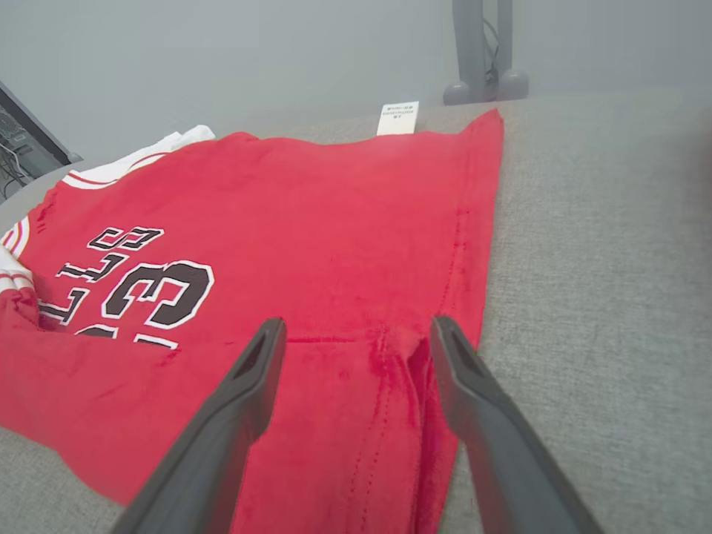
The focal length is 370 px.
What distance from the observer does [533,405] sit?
11.7cm

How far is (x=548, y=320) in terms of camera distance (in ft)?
0.44

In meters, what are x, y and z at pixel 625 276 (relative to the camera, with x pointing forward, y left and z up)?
(0.137, -0.102, -0.004)

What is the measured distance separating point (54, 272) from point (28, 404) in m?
0.13

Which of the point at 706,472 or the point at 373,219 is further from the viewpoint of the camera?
the point at 373,219

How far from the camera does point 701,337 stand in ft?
0.38

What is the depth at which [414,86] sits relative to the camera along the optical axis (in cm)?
53.6

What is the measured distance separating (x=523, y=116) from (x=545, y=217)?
4.12 inches

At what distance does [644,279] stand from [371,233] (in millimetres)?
115

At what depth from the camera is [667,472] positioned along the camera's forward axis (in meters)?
0.10

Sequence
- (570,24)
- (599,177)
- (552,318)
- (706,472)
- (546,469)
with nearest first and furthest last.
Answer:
(546,469) < (706,472) < (552,318) < (599,177) < (570,24)

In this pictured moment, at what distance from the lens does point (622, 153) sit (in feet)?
0.60

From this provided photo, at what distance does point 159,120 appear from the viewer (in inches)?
28.58

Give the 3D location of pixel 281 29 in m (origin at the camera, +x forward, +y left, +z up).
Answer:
(0.521, 0.108, 0.344)

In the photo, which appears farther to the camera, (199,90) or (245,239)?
(199,90)

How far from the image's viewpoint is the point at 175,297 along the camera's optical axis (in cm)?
19.8

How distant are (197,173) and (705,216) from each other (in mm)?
298

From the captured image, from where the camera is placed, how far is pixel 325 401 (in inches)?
5.24

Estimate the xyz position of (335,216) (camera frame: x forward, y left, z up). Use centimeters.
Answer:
(20.5, 1.1, 2.8)

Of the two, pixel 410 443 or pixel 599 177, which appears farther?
pixel 599 177

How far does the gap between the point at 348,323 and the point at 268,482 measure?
6.5cm

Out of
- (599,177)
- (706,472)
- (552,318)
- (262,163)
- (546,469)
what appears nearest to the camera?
(546,469)

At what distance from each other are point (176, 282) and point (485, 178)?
179mm
